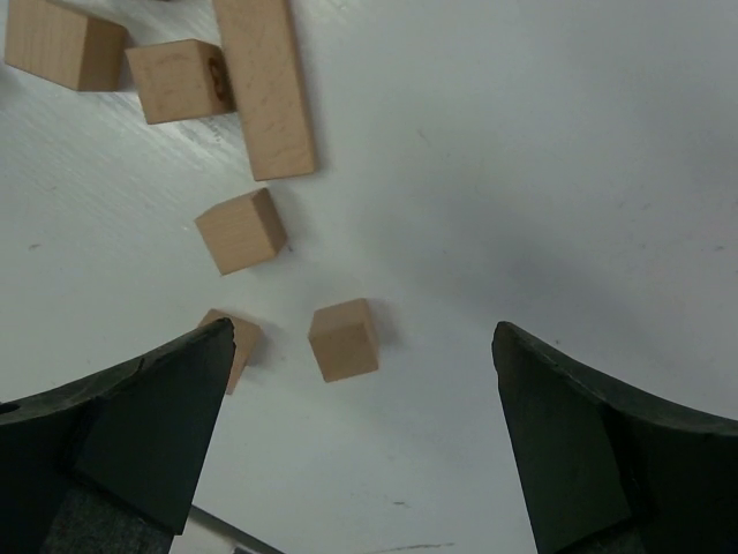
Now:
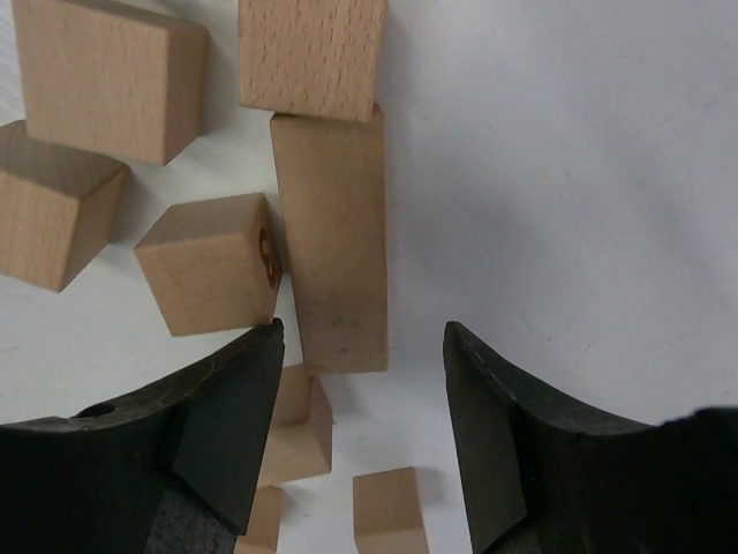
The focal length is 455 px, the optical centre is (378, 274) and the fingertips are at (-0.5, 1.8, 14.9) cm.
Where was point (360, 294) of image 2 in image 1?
[283, 100]
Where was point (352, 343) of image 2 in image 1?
[283, 144]
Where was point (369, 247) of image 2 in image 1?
[283, 59]
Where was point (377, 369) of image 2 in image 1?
[307, 173]
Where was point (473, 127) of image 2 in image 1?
out of view
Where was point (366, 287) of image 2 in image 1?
[286, 94]
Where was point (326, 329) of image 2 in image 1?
[263, 132]
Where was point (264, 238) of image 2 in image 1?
[213, 65]
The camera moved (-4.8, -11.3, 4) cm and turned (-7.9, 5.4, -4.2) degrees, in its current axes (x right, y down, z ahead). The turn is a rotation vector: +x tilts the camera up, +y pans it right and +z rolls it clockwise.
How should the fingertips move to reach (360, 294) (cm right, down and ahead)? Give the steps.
In image 1: (283, 100)
Lens distortion: small
With the camera's turn undone = (283, 100) rotated by (7.9, -5.4, 4.2) degrees = (246, 9)
Parallax in y = 9 - 294 = -285 px
Pixels from centre = 9 - 274 = -265 px
Depth = (focal length * move down - pixels from centre * move ahead) / parallax = (455 * (-11.3) - (-265) * 4) / (-285) = (-5141.5 - (-1060)) / (-285) = -4081.5 / (-285) = 14.3 cm
Right of the camera = (x - centre x) * depth / focal length = (360 - 378) * 14.3 / 455 = -0.6 cm
Down from the camera = (y - centre y) * depth / focal length = (294 - 274) * 14.3 / 455 = 0.6 cm
From the fingertips = (right, down, depth) - fingertips = (-0.6, 0.6, 14.3) - (-0.5, 1.8, 14.9) = (-0.1, -1.2, -0.6) cm
Would closing now pinch that exact spot? maybe
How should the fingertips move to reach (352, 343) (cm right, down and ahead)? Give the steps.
In image 1: (283, 144)
Lens distortion: small
With the camera's turn undone = (283, 144) rotated by (7.9, -5.4, 4.2) degrees = (244, 60)
Parallax in y = 60 - 343 = -283 px
Pixels from centre = 60 - 274 = -214 px
Depth = (focal length * move down - pixels from centre * move ahead) / parallax = (455 * (-11.3) - (-214) * 4) / (-283) = (-5141.5 - (-856)) / (-283) = -4285.5 / (-283) = 15.1 cm
Right of the camera = (x - centre x) * depth / focal length = (352 - 378) * 15.1 / 455 = -0.9 cm
Down from the camera = (y - centre y) * depth / focal length = (343 - 274) * 15.1 / 455 = 2.3 cm
From the fingertips = (right, down, depth) - fingertips = (-0.9, 2.3, 15.1) - (-0.5, 1.8, 14.9) = (-0.4, 0.5, 0.2) cm
Would closing now pinch that exact spot? yes
